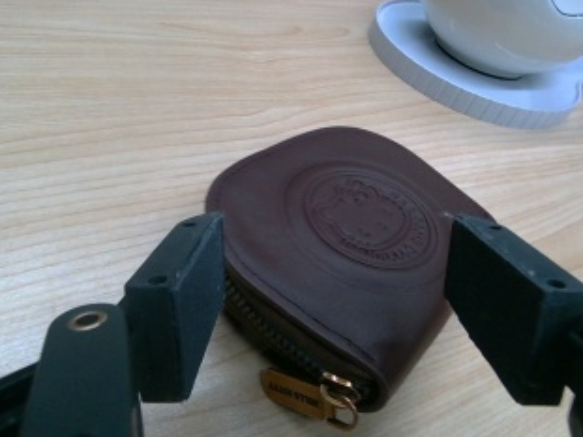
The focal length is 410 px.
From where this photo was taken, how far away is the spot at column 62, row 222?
~148 mm
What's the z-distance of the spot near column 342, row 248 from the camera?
~129 mm
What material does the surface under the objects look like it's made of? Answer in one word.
Wood
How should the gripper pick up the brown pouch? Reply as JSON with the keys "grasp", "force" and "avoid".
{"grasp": "close the jaws on opposite sides of the pouch", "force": "gentle", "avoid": "catching the zipper pull"}
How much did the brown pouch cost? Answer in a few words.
Can't tell from the photo.
